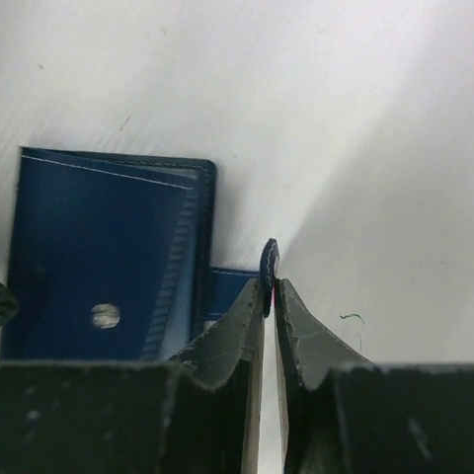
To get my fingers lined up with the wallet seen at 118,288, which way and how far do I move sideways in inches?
left: 2.3 inches

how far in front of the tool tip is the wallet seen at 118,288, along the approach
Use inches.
~0.3 inches

